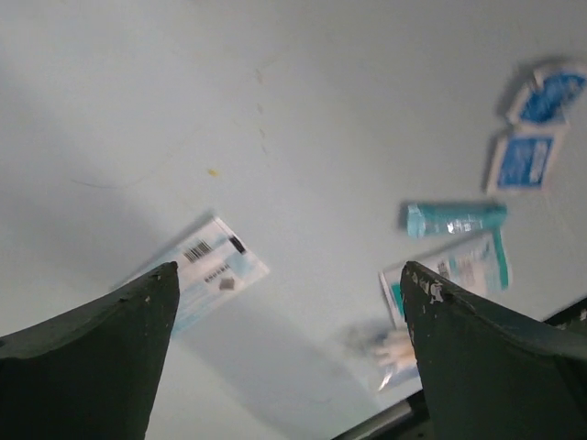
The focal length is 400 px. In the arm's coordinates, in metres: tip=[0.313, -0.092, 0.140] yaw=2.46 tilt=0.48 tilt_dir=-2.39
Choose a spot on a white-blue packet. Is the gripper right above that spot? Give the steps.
White-blue packet: at (528, 146)
Going straight down, the gripper lands at: (276, 175)
Offset right in the image ≈ 0.174 m
Offset up in the image ≈ 0.017 m
Image right, in the arm's axes = (cos(yaw), sin(yaw)) = (cos(2.46), sin(2.46)) = (-0.777, 0.630)
Image up, in the arm's axes = (-sin(yaw), cos(yaw)) = (-0.630, -0.777)
Move = offset right * image right + offset up * image up = 0.174 * (-0.777, 0.630) + 0.017 * (-0.630, -0.777) = (-0.146, 0.096) m
New position = tip + move = (0.313, -0.092) + (-0.146, 0.096) = (0.167, 0.004) m
Distance to move = sqrt((-0.146)^2 + 0.096^2) = 0.175 m
Lined up (within 0.02 m)? 0.175 >= 0.02, so no
